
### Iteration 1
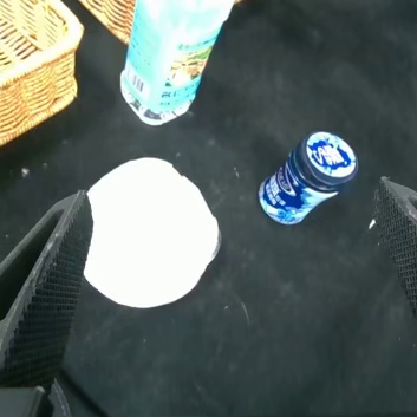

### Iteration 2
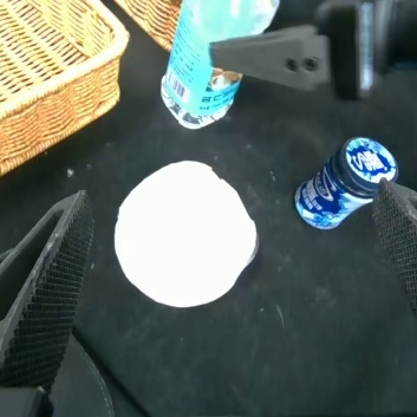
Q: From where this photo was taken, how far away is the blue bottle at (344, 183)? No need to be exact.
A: About 0.29 m
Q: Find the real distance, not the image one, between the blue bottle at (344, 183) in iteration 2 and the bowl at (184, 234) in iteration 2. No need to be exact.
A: About 0.13 m

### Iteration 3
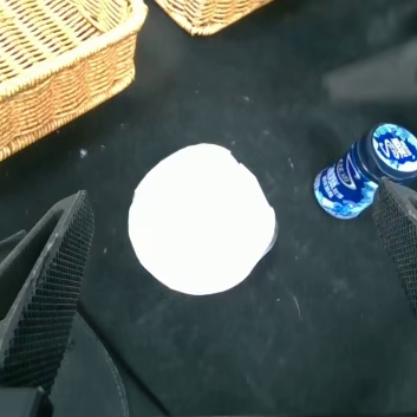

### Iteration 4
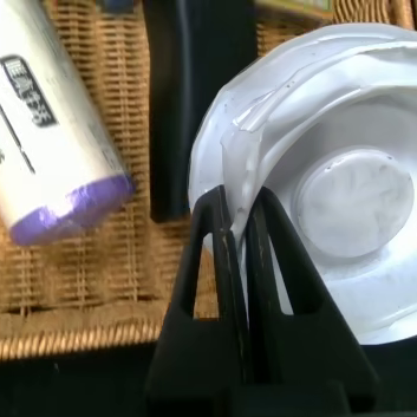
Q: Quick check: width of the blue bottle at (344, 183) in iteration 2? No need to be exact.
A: About 0.04 m
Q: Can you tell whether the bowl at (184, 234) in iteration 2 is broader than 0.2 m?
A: Nope
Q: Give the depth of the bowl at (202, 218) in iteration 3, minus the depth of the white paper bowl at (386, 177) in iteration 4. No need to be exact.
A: 0.15 m
